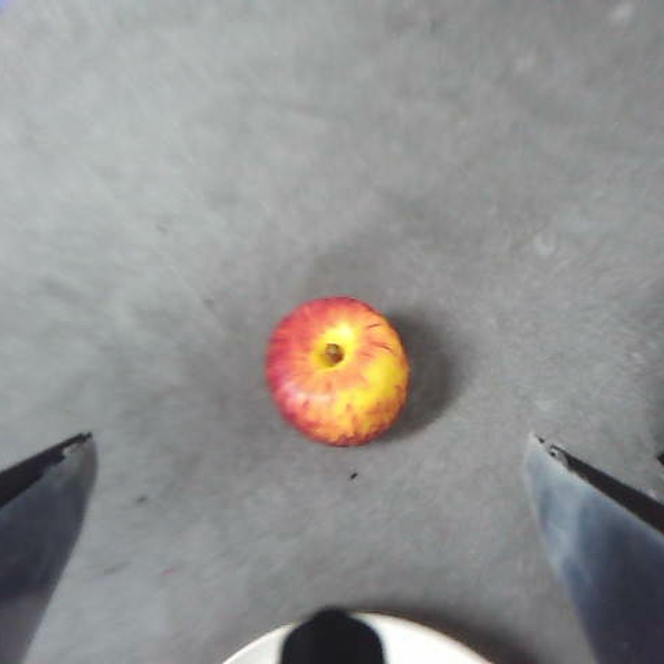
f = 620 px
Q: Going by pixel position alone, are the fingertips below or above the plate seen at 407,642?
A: In the image, the fingertips are above the plate seen at 407,642.
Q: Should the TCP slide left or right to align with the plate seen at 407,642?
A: Right.
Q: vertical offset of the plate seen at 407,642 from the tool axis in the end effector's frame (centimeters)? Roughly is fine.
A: Move the gripper 16 centimeters down.
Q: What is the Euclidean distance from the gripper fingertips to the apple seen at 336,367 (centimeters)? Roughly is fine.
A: Approximately 15 centimeters.
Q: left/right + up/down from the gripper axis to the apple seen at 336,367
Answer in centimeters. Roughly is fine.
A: Right 1 centimeter and down 4 centimeters.
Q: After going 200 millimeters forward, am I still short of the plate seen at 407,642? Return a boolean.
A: False
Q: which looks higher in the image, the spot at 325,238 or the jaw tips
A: In the image, the spot at 325,238 appears higher than the jaw tips.
